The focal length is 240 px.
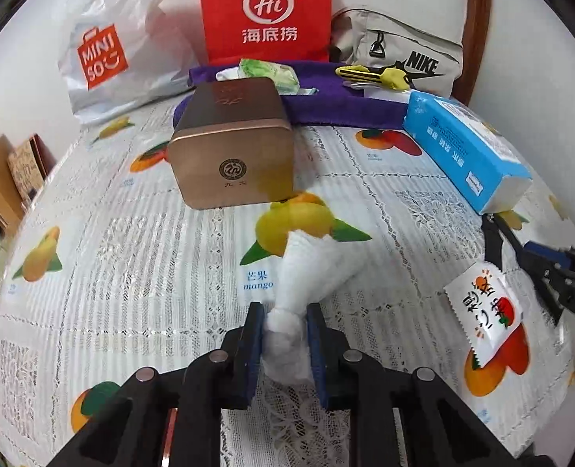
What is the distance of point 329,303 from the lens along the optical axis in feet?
0.43

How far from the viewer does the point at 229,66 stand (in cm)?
34.2

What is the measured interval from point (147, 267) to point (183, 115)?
0.365ft

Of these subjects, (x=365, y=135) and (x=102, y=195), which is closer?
(x=102, y=195)

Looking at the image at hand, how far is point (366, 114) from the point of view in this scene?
250mm

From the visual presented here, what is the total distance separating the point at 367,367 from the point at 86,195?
0.915 feet

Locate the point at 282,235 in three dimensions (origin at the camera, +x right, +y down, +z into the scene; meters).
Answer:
(-0.003, 0.001, 0.159)

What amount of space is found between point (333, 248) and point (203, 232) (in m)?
0.09

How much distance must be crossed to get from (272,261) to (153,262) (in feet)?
0.26

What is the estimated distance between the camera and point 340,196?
185 mm

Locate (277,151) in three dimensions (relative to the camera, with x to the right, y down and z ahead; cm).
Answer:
(-0.6, -5.2, 14.7)

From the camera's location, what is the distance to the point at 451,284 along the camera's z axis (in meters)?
0.14

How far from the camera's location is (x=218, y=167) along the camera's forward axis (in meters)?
0.15

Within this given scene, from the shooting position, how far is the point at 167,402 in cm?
5.9

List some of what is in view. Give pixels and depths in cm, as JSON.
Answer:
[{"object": "bronze tin", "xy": [232, 149], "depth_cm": 14.0}]

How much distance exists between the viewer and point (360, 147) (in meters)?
0.23

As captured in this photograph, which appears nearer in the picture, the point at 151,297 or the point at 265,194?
the point at 151,297
